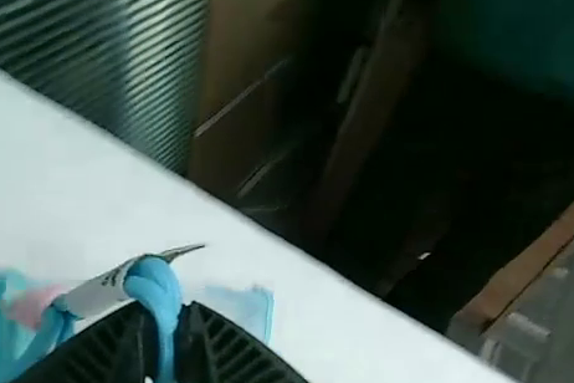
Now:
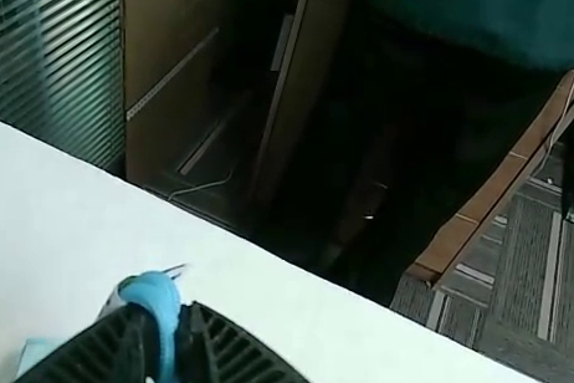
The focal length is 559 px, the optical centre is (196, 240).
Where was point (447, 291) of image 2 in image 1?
[499, 339]
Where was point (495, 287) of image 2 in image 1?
[550, 340]
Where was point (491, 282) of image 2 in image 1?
[546, 335]
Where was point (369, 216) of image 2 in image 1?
[424, 255]
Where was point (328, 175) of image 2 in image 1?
[388, 209]
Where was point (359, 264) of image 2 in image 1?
[411, 301]
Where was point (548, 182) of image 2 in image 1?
out of view
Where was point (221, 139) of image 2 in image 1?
[281, 164]
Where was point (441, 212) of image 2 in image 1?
[502, 256]
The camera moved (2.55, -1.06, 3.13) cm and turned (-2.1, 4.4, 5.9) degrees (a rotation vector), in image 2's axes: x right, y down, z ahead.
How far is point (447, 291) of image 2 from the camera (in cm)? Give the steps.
Same point in image 1: (499, 339)
Lens distortion: small
Corrected for the turn = (499, 339) rotated by (2.1, -4.4, -5.9) degrees = (451, 287)
Disparity in x = 451 - 447 = 4 px, too small to triangulate
Depth ≈ 160.0 cm
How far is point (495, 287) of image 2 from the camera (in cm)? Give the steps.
Same point in image 1: (550, 340)
Lens distortion: small
Corrected for the turn = (550, 340) rotated by (2.1, -4.4, -5.9) degrees = (498, 282)
Disparity in y = 282 - 287 = -5 px, too small to triangulate
Depth ≈ 162.6 cm
